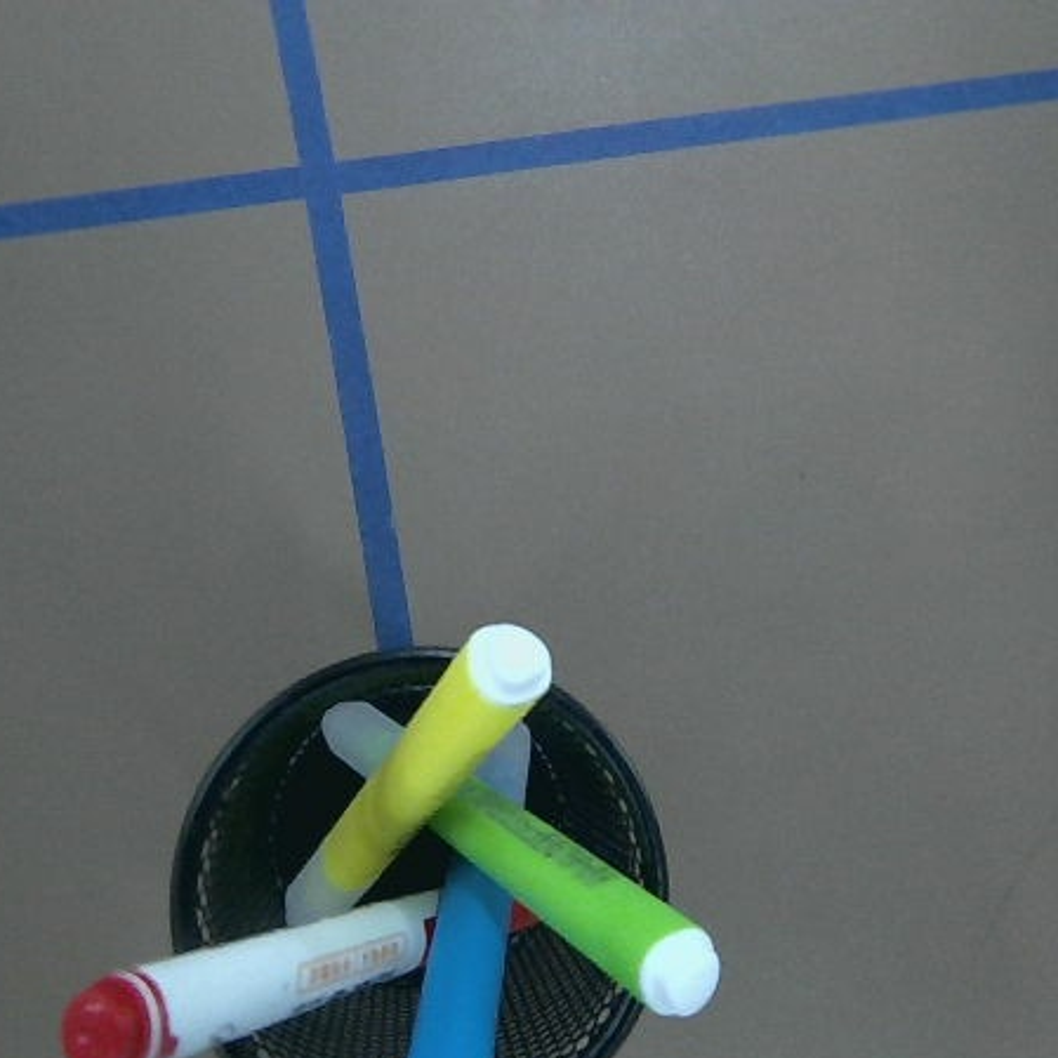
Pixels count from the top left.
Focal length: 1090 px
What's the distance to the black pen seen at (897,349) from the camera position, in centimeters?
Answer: I'd need a view that shows the black pen, and this one doesn't.
Do you have the blue pen in sight?
Answer: Yes.
At which pixel can you see a yellow pen, and how far away, in centimeters?
Answer: (430,759), 20.7 cm
Find the green pen. Give the pixel, then the depth in centimeters.
Answer: (571,896), 19.5 cm
Find the cup and give the pixel.
Answer: (225,880)
